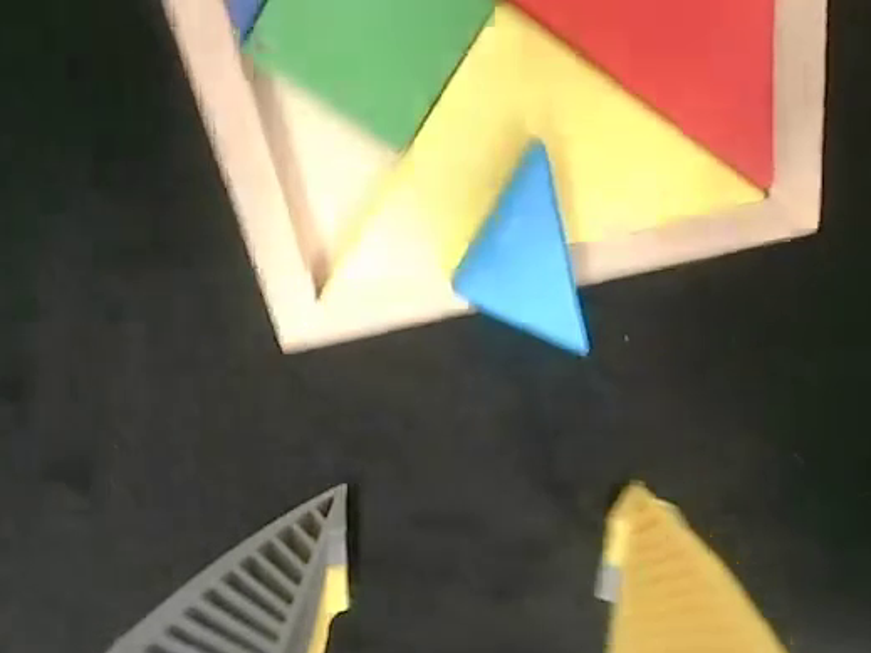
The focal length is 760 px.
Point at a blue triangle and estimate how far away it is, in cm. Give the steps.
Pixel: (522, 259)
Endpoints: (455, 271), (568, 246)
Apparent span = √((568 − 455)² + (271 − 246)²) = 116 px
Physical span ≈ 2.4 cm
Distance = focal length × physical span / apparent span = 760 × 2.4 / 116 = 15.7 cm
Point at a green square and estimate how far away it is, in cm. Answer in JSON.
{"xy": [375, 59], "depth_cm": 14.5}
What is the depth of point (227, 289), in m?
0.173
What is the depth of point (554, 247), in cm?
15.1
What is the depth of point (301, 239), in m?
0.166
